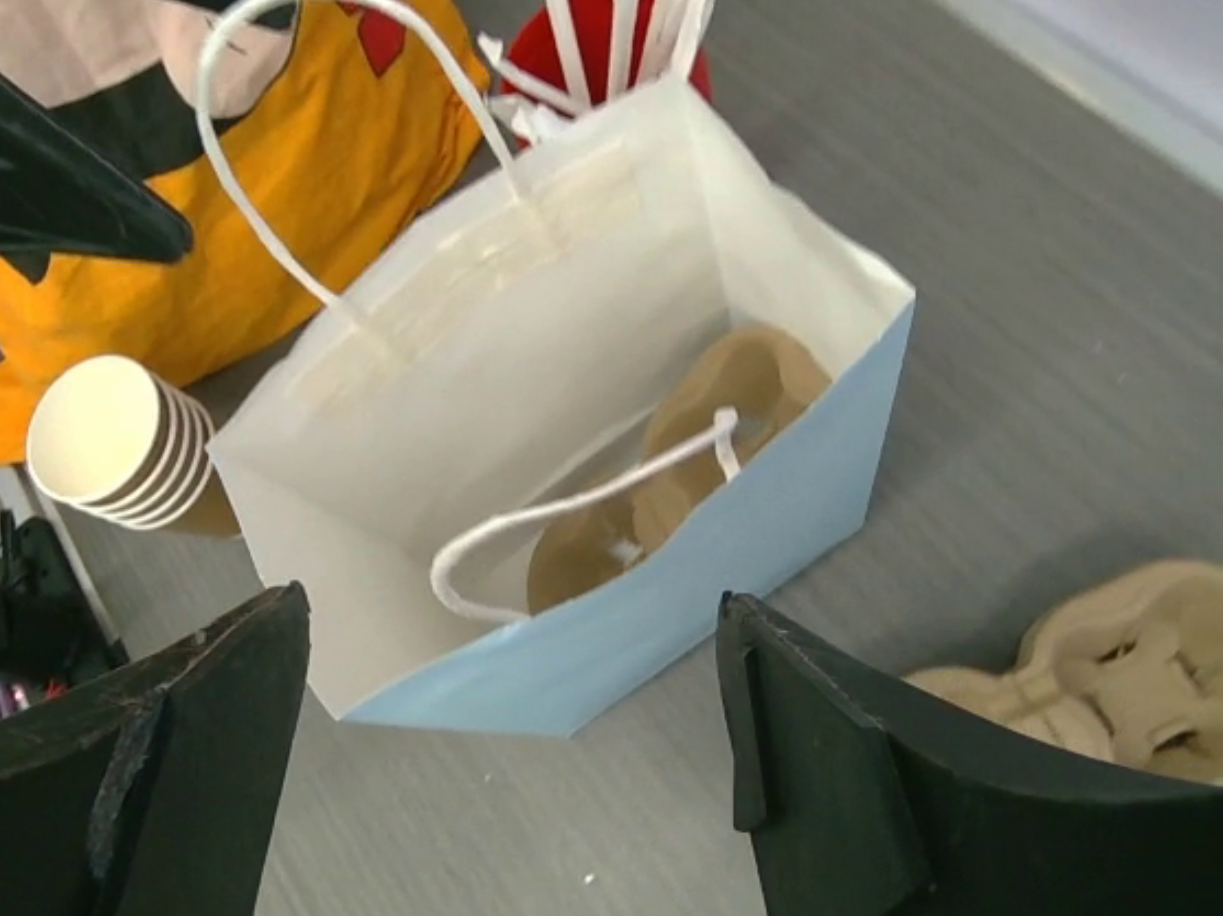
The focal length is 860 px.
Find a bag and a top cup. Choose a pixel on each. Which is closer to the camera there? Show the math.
Bag: at (492, 363), depth ≈ 37.4 cm
Top cup: at (93, 433), depth ≈ 48.2 cm
Depths: 37.4 < 48.2
Closer to the camera: bag
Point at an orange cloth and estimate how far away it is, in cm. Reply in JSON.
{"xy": [348, 148], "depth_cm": 55.4}
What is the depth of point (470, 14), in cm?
66.6
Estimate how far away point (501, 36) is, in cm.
65.2
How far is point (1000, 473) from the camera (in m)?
0.470
